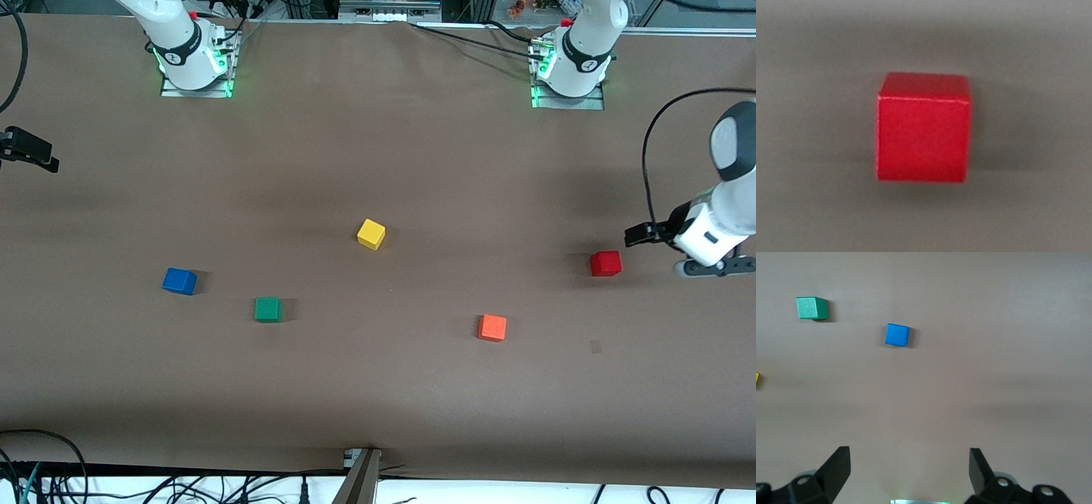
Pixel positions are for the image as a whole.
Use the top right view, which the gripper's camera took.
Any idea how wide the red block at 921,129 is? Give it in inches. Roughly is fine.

2

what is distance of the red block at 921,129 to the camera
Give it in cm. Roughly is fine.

29

